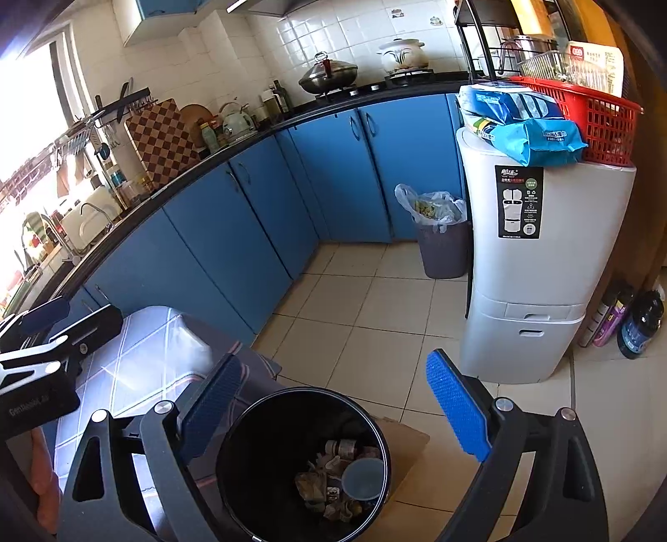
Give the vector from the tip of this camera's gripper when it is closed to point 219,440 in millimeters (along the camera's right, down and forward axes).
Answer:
(-155, 176, 144)

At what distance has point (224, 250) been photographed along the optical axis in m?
0.947

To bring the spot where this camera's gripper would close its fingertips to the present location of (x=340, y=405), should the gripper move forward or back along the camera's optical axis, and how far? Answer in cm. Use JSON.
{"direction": "forward", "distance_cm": 16.9}

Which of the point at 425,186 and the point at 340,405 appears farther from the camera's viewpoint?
the point at 425,186

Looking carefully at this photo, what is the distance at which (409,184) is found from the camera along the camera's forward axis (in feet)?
3.485

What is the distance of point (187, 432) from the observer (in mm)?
65

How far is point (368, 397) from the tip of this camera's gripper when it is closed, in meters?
0.768

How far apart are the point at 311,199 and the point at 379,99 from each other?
0.661 meters

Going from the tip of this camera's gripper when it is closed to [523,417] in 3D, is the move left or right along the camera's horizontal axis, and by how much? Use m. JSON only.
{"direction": "right", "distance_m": 0.062}

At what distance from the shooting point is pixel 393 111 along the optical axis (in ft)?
2.774

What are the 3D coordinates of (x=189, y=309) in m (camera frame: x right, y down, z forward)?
(-0.523, 0.094, 0.823)

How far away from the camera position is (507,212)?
332mm

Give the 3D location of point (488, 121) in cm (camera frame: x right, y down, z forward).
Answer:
(24.5, -25.4, 28.9)

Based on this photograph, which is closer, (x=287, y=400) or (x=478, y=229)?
(x=287, y=400)

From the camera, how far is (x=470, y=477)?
0.482 m

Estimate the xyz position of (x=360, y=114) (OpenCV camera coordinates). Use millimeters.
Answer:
(113, -707, 904)

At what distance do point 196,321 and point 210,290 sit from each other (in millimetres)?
521

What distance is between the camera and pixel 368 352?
93.8 centimetres

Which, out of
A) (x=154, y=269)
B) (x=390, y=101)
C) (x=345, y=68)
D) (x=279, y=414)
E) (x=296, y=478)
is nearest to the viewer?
(x=279, y=414)

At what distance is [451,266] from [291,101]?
146.0 centimetres

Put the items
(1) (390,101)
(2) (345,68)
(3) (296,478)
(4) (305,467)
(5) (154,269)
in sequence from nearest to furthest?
(3) (296,478), (4) (305,467), (5) (154,269), (1) (390,101), (2) (345,68)

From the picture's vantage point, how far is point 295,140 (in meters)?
1.102

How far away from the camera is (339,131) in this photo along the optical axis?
3.245 ft

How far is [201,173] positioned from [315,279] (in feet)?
2.577

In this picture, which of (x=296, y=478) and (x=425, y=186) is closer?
(x=296, y=478)

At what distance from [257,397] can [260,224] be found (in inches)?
33.92

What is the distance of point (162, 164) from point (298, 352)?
1.121 meters
